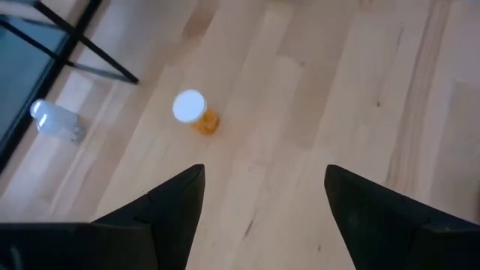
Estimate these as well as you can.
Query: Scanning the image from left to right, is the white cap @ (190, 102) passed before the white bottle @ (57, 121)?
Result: no
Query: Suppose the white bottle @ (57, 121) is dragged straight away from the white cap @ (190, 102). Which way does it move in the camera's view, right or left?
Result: left
